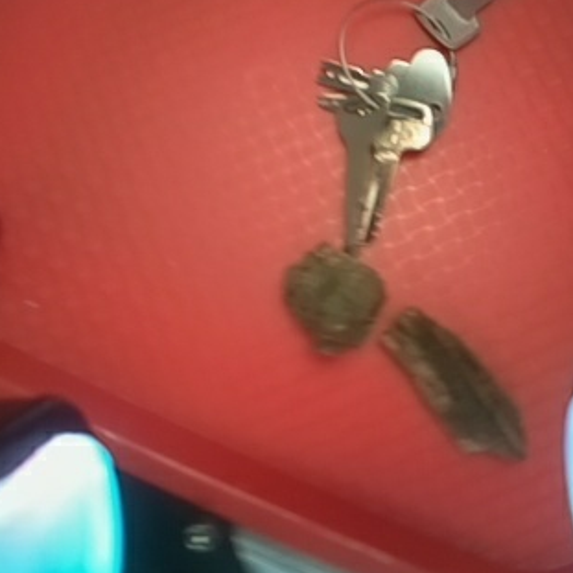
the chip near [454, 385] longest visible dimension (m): 0.063
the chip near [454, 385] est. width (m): 0.025
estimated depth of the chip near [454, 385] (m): 0.209
